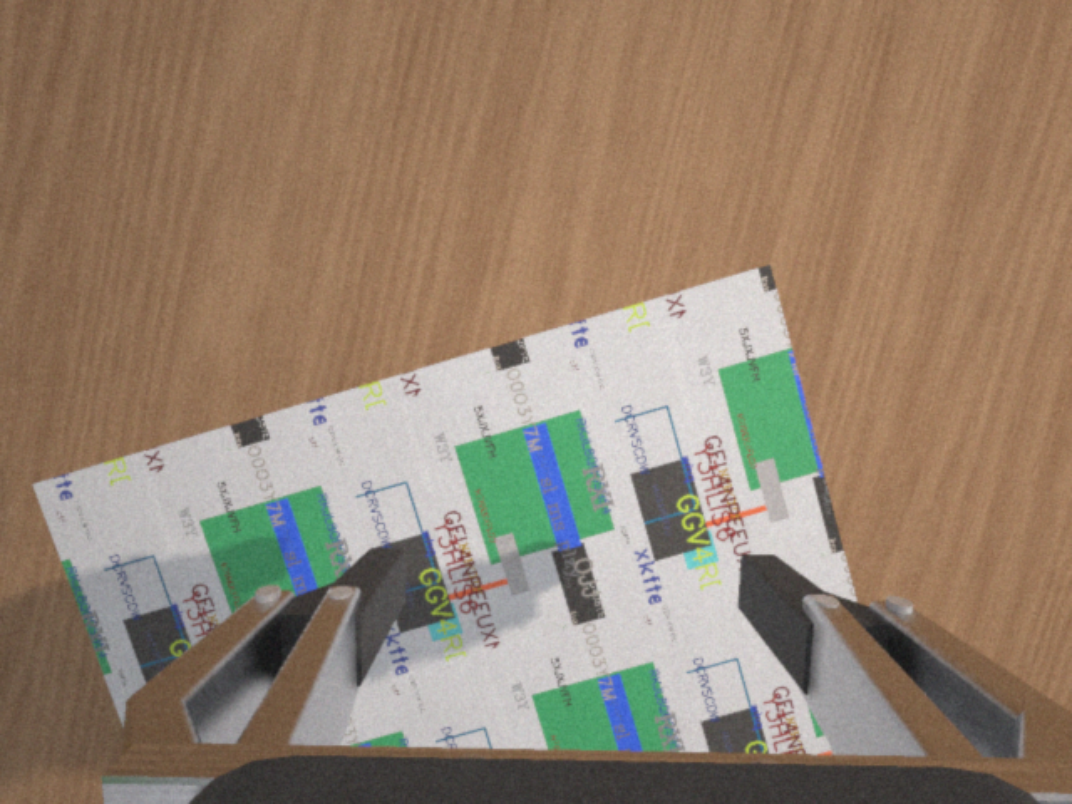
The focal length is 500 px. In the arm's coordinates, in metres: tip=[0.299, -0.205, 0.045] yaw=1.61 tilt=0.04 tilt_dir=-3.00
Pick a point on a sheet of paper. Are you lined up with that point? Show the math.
Sheet of paper: pixel (510, 531)
Going straight down, the gripper lands at: (561, 511)
Offset right in the picture ≈ -0.020 m
Offset up in the picture ≈ -0.008 m
Picture right, in the arm's axes = (cos(yaw), sin(yaw)) = (cos(1.61), sin(1.61)) = (-0.039, 0.999)
Picture up, in the arm's axes = (-sin(yaw), cos(yaw)) = (-0.999, -0.039)
Move = offset right × picture right + offset up × picture up = -0.020 × (-0.039, 0.999) + (-0.008) × (-0.999, -0.039) = (0.009, -0.020) m
Goal = tip + move = (0.299, -0.205) + (0.009, -0.020) = (0.308, -0.225) m
Length of the move = √(0.009² + (-0.020)²) = 0.022 m
Lined up (within 0.02 m)? 0.022 ≥ 0.02, so no
